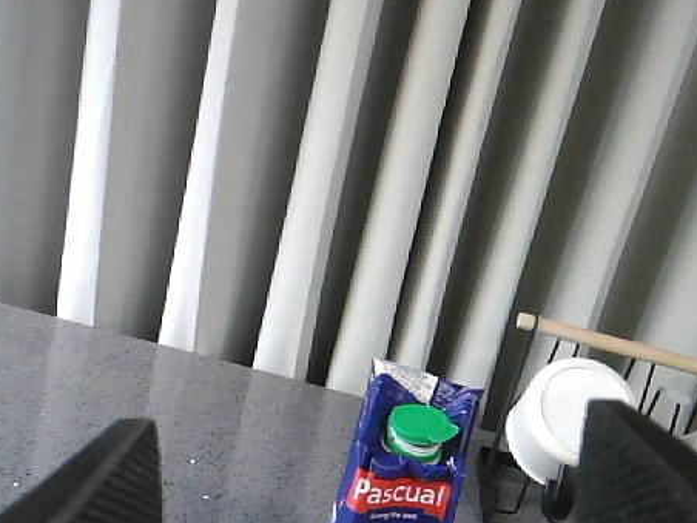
From where the picture was taken, the spot at pixel (383, 287) is about 80.1 centimetres away.
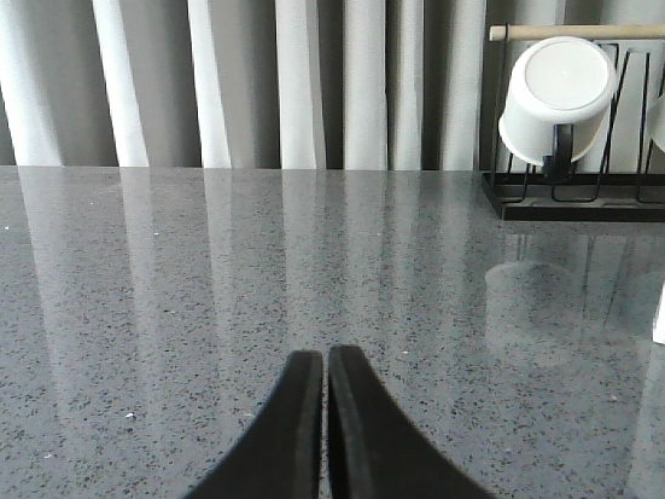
From where the picture was taken, the spot at pixel (145, 489) is about 26.5 centimetres away.
